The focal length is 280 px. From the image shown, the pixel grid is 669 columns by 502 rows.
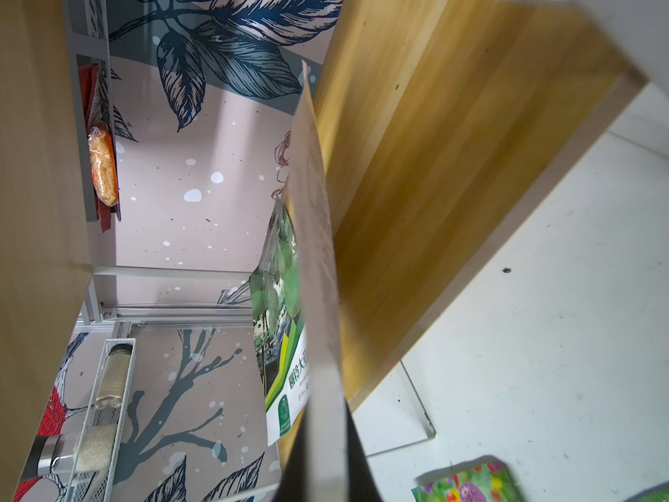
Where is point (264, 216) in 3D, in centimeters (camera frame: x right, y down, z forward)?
(-15.6, -7.2, 61.7)

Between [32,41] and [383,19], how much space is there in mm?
185

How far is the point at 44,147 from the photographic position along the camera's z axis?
0.158 metres

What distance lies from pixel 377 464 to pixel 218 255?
506 mm

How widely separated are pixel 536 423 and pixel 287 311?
20.6 centimetres

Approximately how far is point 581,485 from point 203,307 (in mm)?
772

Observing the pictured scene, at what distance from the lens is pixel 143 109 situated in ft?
1.382

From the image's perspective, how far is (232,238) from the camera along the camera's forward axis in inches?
25.08

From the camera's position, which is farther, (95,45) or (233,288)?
(233,288)

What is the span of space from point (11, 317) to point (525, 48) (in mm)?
256

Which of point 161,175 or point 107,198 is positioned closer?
point 107,198

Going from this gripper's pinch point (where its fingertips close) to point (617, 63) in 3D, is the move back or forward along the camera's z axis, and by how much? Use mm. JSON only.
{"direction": "back", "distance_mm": 26}

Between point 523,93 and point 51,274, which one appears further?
point 51,274

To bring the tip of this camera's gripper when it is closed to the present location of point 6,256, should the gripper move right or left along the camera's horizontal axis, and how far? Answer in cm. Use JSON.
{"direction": "left", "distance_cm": 16.3}

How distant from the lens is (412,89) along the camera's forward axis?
5.03 inches

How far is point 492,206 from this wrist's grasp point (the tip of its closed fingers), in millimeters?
83

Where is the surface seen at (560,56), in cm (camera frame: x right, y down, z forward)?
(6.2, -5.0, 8.0)

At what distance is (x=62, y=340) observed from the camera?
207 mm

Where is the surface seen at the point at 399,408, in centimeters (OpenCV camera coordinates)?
(7.7, 17.5, 34.1)

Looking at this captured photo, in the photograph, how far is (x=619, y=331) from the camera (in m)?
0.186

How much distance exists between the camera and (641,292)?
0.180 m

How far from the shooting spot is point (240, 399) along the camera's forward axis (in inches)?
27.21

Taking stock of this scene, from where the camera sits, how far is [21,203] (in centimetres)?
14.2

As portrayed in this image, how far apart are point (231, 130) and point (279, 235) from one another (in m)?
0.306

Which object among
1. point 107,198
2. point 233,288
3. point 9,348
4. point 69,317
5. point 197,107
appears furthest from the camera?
point 233,288

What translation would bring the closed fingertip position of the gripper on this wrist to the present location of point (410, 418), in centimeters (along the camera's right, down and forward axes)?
(8.9, 12.8, 23.0)

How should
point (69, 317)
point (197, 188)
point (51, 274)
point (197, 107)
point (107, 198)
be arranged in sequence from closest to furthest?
1. point (51, 274)
2. point (69, 317)
3. point (107, 198)
4. point (197, 107)
5. point (197, 188)
